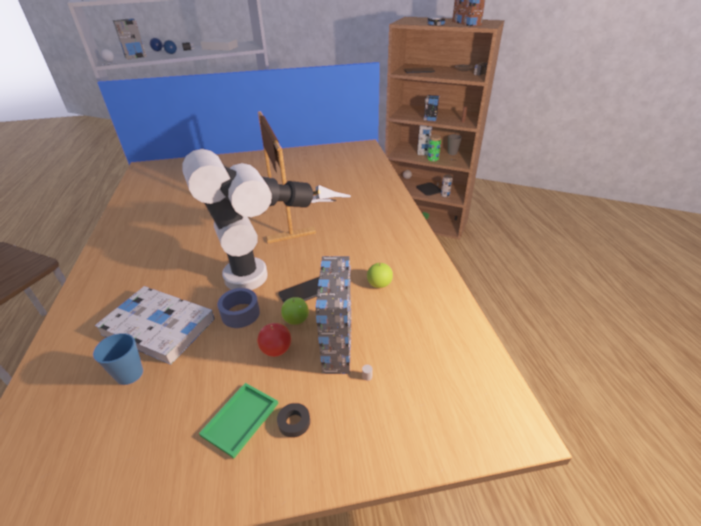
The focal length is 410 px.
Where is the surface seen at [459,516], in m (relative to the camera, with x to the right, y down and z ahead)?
(0.367, 0.852, 1.374)

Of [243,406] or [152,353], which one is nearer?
[243,406]

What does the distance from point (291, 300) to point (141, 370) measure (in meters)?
0.369

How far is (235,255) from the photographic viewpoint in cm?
106.4

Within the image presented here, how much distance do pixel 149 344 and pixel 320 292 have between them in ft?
1.465

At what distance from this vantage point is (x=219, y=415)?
2.730 ft

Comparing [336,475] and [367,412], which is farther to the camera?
[367,412]

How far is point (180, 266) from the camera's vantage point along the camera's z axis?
4.036 feet

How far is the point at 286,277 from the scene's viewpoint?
3.875 feet

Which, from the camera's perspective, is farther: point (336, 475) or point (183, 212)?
point (183, 212)

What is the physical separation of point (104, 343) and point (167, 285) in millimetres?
299

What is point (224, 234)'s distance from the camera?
1.016 m

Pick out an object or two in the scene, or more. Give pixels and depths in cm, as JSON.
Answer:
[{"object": "box", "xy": [334, 315], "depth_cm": 79.8}, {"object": "cup", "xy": [123, 366], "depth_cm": 86.3}]

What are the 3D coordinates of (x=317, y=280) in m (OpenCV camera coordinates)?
(-0.093, 0.051, 1.153)

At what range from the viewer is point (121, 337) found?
2.966ft

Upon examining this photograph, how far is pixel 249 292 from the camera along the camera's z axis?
106.3 cm

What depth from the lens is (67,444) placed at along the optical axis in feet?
2.623

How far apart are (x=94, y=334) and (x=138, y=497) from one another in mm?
468
